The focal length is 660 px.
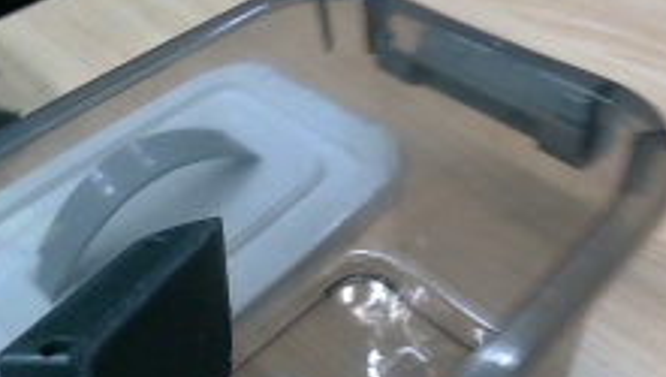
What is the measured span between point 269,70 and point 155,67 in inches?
1.76

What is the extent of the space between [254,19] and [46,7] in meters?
0.386

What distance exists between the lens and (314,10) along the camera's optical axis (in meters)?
0.257

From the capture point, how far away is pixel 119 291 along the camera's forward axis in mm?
74

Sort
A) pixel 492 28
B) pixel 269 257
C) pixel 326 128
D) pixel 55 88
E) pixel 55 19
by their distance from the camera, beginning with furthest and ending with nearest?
pixel 55 19 → pixel 55 88 → pixel 492 28 → pixel 269 257 → pixel 326 128

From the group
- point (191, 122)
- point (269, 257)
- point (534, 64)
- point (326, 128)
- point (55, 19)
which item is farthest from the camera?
point (55, 19)

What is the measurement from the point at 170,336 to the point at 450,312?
0.726 feet

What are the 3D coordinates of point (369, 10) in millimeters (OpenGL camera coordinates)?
(14, 66, -247)

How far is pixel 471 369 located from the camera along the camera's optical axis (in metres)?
0.137

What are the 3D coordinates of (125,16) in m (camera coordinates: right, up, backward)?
(-0.157, 0.132, -0.542)

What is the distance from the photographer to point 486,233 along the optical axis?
28.6cm

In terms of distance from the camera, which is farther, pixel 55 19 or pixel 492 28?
pixel 55 19

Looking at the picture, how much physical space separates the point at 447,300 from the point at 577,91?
0.122 m

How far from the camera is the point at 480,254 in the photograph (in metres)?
0.299

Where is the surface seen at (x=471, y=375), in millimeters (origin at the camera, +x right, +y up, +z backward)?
(30, -40, -136)

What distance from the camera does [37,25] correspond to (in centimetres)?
55.4

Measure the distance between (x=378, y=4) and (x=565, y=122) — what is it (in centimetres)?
8.2

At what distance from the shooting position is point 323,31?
26.2 cm

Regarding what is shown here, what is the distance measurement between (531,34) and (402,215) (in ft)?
0.610

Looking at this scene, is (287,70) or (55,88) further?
(55,88)

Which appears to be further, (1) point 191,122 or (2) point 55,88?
(2) point 55,88

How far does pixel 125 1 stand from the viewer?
22.16 inches

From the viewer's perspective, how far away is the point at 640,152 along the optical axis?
0.177 metres
